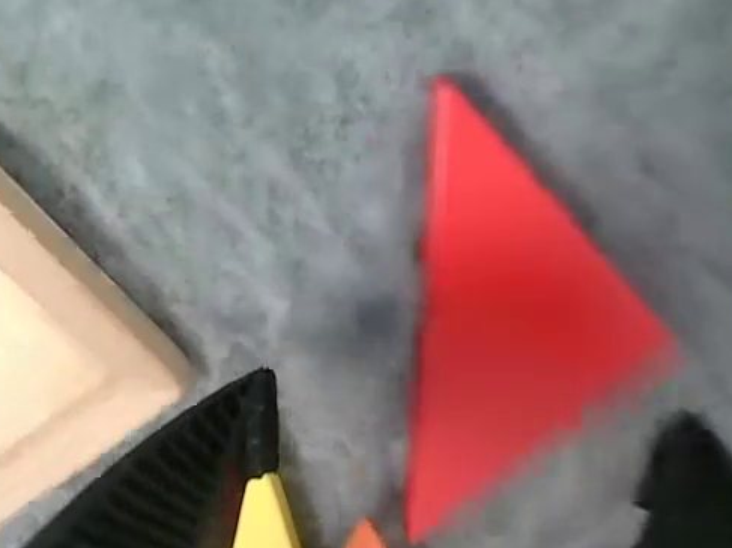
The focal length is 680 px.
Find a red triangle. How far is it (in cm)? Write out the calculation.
Location: (514, 299)
Endpoints: (421, 309), (661, 323)
Size in pixels = √((661 - 421)² + (323 - 309)²) = 240 px
Real size ≈ 4.5 cm
Depth = focal length · real size / size in pixels = 680 · 4.5 / 240 = 12.8 cm
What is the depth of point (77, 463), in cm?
13.7
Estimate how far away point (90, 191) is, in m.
0.125
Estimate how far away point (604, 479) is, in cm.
15.1
